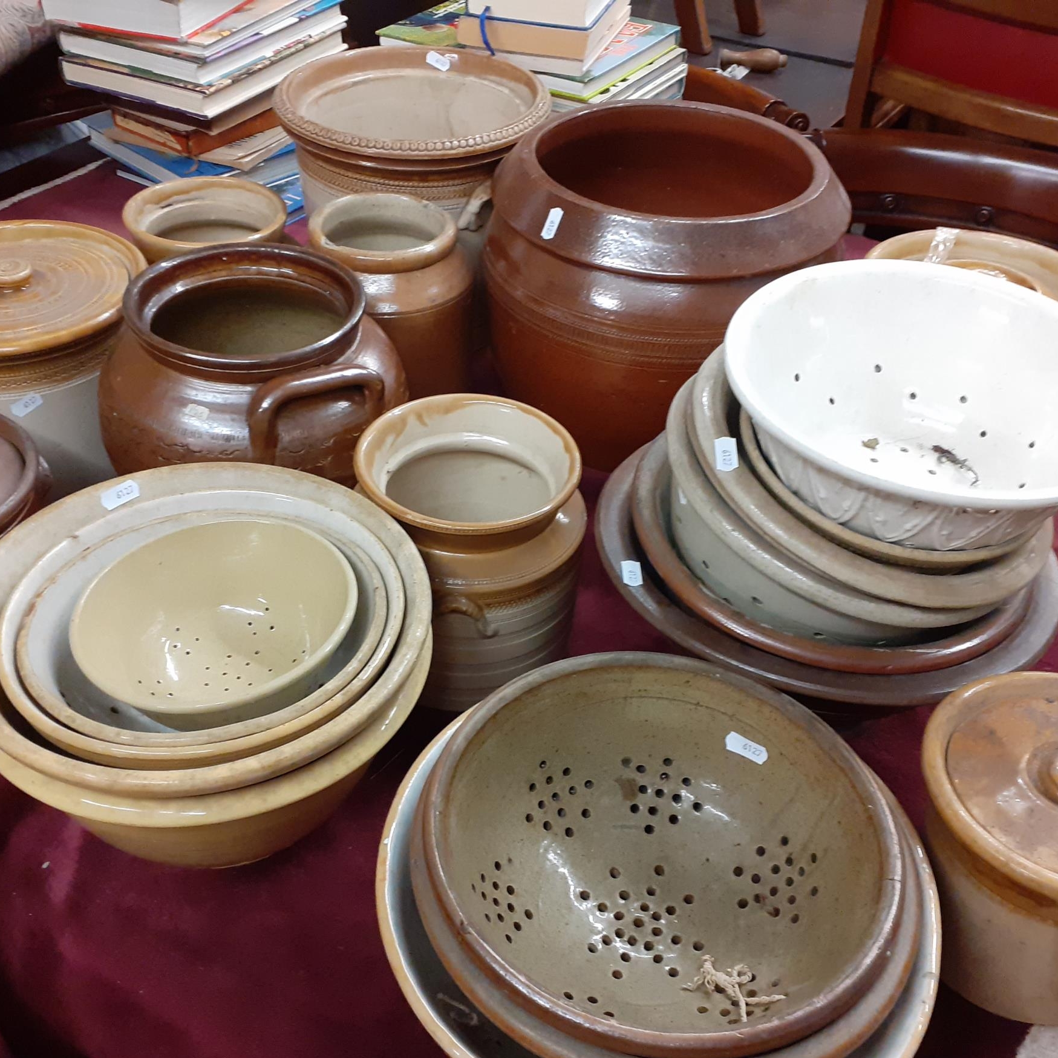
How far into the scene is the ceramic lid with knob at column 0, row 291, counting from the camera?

Around 90 centimeters.

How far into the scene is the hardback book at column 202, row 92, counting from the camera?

Around 128 centimeters.

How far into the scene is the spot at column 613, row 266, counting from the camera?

Around 87 centimeters.

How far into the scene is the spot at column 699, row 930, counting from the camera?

Around 72 centimeters.

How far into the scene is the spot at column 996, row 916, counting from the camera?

Around 64 centimeters.

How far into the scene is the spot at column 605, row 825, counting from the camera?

Around 75 centimeters.

